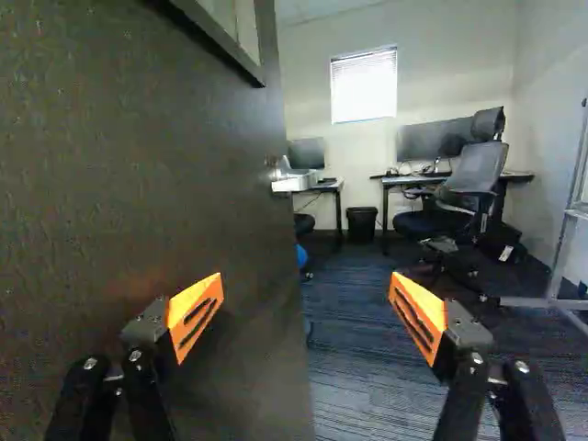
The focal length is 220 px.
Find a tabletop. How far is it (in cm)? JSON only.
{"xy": [520, 178], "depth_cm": 182.7}
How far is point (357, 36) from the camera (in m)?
2.275
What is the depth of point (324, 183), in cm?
260.9
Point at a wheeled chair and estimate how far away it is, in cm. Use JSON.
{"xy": [477, 179], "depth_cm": 145.5}
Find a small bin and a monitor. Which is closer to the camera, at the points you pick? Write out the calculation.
Small bin: at (362, 224), depth ≈ 260.5 cm
Monitor: at (423, 141), depth ≈ 228.6 cm
Compare the depths: 228.6 < 260.5
Answer: monitor
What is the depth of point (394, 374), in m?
1.040
